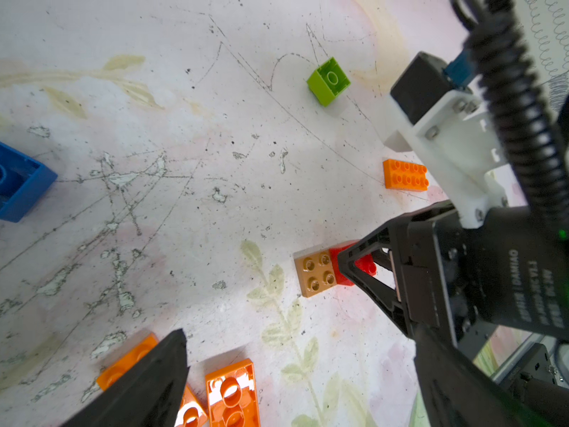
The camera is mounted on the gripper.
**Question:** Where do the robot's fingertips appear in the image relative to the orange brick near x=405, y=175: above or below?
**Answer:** below

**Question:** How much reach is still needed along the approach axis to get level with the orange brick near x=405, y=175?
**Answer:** about 21.0 cm

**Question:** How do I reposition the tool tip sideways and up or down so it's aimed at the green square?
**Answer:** right by 2.5 cm, then up by 8.4 cm

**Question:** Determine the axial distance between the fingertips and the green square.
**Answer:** about 20.8 cm

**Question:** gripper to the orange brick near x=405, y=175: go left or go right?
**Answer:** right

